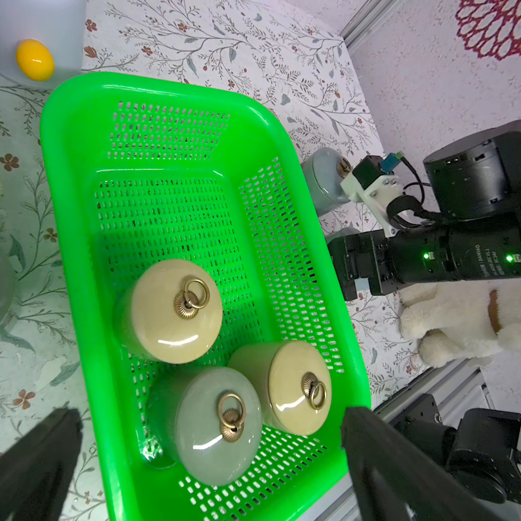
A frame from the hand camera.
Left or right: which way must the jaws travel to line up with the grey-green tea canister located at x=202, y=406? Answer in a sentence. -> I'm going with left.
Left or right: which way must the jaws travel to line up with the bright green basket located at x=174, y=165? Answer in a sentence. -> I'm going with left.
Based on the wrist camera, what up or down move of the end effector aligns it with the bright green basket? Answer in a sentence. -> Shift 2.0 cm up to line up.
